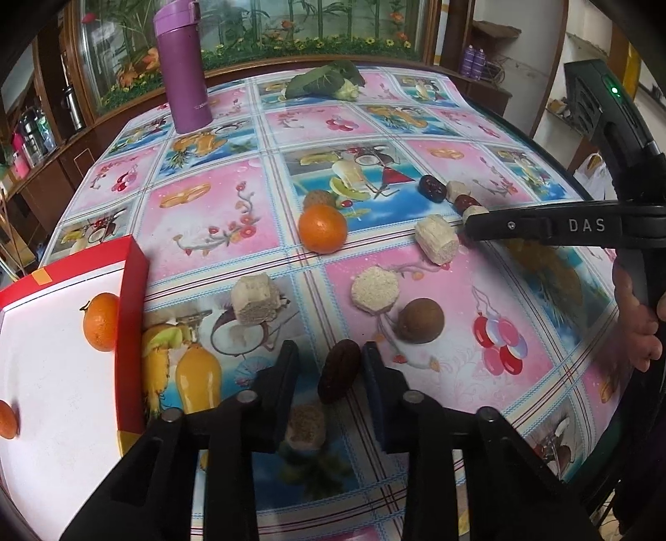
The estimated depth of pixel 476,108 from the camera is 43.6cm.
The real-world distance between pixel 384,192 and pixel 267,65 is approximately 113.3cm.
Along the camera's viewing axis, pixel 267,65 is 82.2cm out.
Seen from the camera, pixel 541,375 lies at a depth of 11.6cm.
